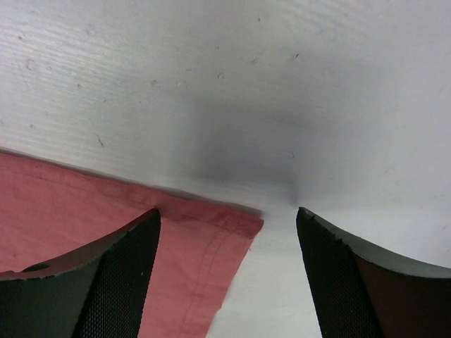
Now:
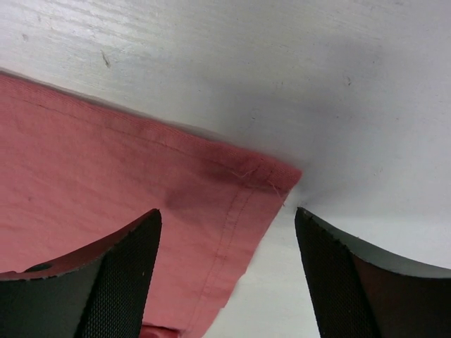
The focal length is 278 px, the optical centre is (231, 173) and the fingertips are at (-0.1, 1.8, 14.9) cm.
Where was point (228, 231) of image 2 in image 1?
[205, 272]
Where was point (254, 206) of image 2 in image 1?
[226, 250]
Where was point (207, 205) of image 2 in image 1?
[185, 251]
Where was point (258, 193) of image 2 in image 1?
[229, 240]
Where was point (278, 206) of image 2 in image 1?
[246, 249]
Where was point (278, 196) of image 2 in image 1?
[245, 241]
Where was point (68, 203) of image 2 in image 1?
[54, 256]
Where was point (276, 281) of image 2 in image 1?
[249, 313]
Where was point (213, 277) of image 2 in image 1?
[191, 315]
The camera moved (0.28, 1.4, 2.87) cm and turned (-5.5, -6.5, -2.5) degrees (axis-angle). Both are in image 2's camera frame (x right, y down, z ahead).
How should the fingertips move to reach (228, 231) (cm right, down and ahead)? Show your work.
Match in image 1: (205, 272)
Lens distortion: small
Without the rotation = (205, 272) rotated by (5.5, 6.5, 2.5) degrees = (233, 242)
Shift in y = 242 − 231 = 11 px
Pixels from centre = 242 − 173 = 69 px
Depth = (focal length × move down − pixels from centre × move ahead) / shift = (278 × 1.4 − 69 × 2.87) / 11 = (389.2 − 198.03) / 11 = 191.17 / 11 = 17.4 cm
Right of the camera = (x − centre x) × depth / focal length = (228 − 231) × 17.4 / 278 = -0.2 cm
Down from the camera = (y − centre y) × depth / focal length = (231 − 173) × 17.4 / 278 = 3.6 cm
From the fingertips = (right, down, depth) − fingertips = (-0.2, 3.6, 17.4) − (-0.1, 1.8, 14.9) = (-0.1, 1.8, 2.5) cm
Between the fingers? no
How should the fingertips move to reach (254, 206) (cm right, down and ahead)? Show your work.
Match in image 1: (226, 250)
Lens distortion: small
Without the rotation = (226, 250) rotated by (5.5, 6.5, 2.5) degrees = (255, 223)
Shift in y = 223 − 206 = 17 px
Pixels from centre = 223 − 173 = 50 px
Depth = (focal length × move down − pixels from centre × move ahead) / shift = (278 × 1.4 − 50 × 2.87) / 17 = (389.2 − 143.5) / 17 = 245.7 / 17 = 14.5 cm
Right of the camera = (x − centre x) × depth / focal length = (254 − 231) × 14.5 / 278 = 1.2 cm
Down from the camera = (y − centre y) × depth / focal length = (206 − 173) × 14.5 / 278 = 1.7 cm
From the fingertips = (right, down, depth) − fingertips = (1.2, 1.7, 14.5) − (-0.1, 1.8, 14.9) = (1.3, -0.1, -0.4) cm
Between the fingers? yes
